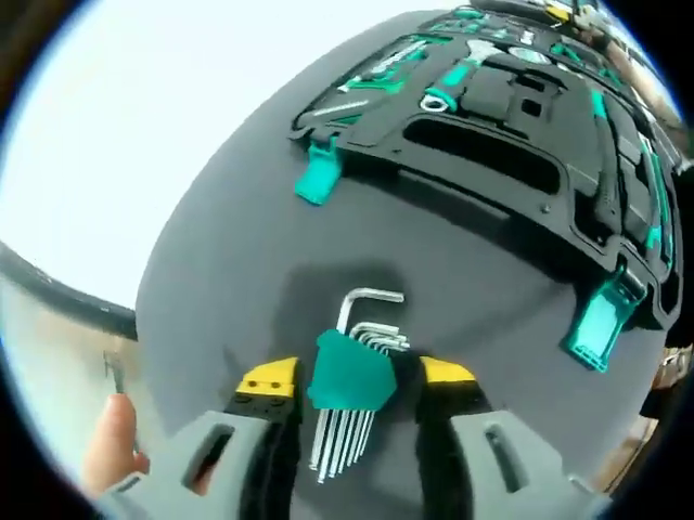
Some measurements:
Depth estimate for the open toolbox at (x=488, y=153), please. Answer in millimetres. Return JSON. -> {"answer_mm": 117}
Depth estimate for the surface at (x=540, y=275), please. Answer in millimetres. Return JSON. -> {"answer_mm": 104}
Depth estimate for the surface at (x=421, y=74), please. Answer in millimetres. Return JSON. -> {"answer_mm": 155}
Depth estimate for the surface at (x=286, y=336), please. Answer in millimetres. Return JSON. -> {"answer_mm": 156}
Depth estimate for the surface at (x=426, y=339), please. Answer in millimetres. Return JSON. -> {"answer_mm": 121}
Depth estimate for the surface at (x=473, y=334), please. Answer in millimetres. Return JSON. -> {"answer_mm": 111}
